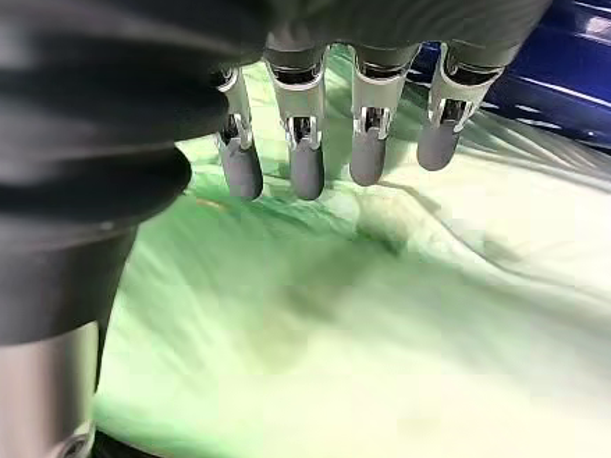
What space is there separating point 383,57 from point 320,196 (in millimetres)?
64

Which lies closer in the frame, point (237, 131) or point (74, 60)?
point (74, 60)

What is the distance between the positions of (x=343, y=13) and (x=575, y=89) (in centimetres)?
12.2

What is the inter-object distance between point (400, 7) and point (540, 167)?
110 millimetres

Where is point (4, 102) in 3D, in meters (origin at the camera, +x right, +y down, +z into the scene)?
(-0.028, -0.012, 0.045)

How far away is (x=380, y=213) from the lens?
16.9 centimetres

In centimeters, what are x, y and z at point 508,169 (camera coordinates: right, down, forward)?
(7.3, -2.1, 15.9)

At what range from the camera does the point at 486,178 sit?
0.529 ft

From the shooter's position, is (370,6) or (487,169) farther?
(487,169)

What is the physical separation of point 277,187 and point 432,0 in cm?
11.5

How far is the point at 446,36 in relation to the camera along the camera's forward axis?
81 mm

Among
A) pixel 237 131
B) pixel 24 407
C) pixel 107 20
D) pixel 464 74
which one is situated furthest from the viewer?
pixel 237 131

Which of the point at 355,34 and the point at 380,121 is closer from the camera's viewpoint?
the point at 355,34

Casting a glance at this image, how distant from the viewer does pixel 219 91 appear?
0.210ft

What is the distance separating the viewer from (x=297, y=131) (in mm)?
152

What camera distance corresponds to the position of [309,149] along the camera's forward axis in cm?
15.6

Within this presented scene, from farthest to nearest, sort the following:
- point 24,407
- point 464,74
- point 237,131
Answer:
point 237,131, point 464,74, point 24,407

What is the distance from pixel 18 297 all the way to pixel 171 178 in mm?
24

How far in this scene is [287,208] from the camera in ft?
0.58

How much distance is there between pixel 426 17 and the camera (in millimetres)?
74

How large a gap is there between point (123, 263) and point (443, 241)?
12.2cm

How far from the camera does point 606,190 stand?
0.15 m

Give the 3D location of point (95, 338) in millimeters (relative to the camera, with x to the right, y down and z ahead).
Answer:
(-34, 18, 72)
